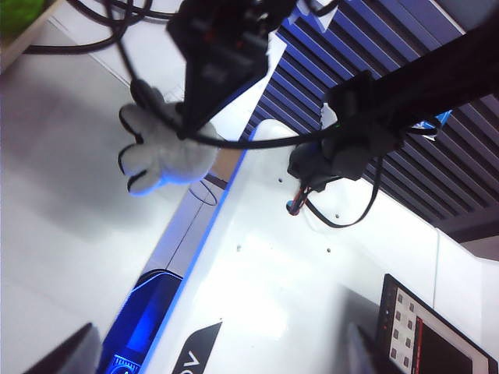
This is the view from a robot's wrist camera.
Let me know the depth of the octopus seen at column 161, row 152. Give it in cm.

25.9

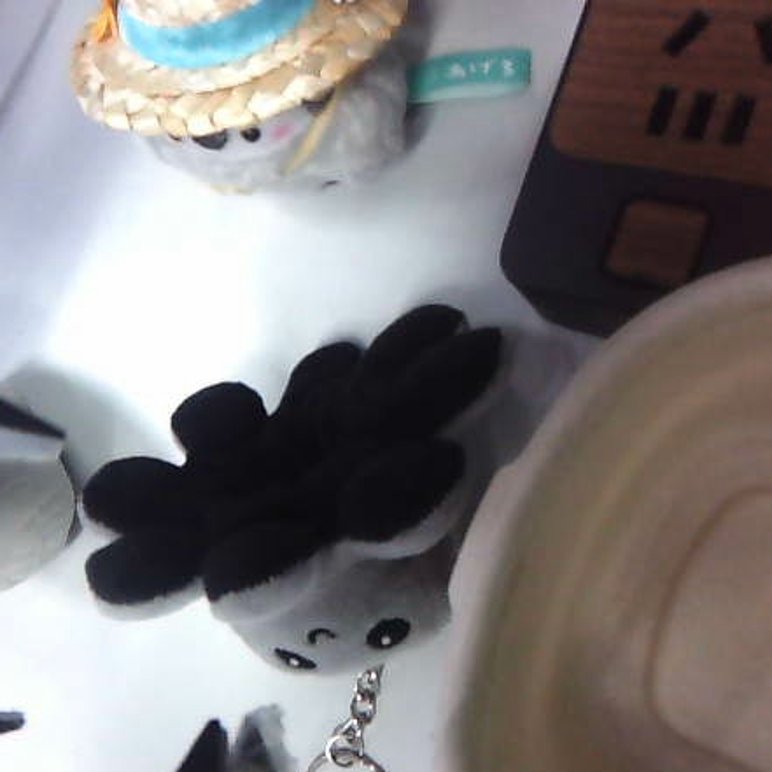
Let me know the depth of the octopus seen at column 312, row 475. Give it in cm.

15.2

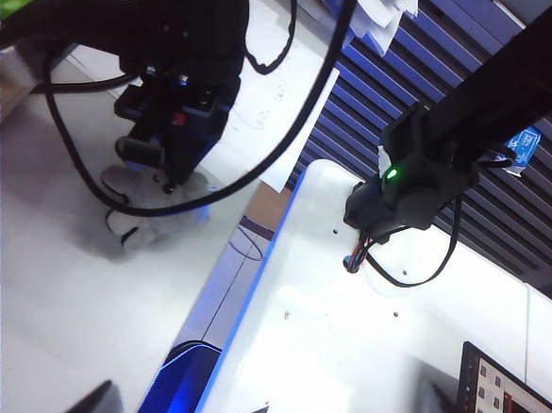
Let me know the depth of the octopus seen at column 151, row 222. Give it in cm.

31.8

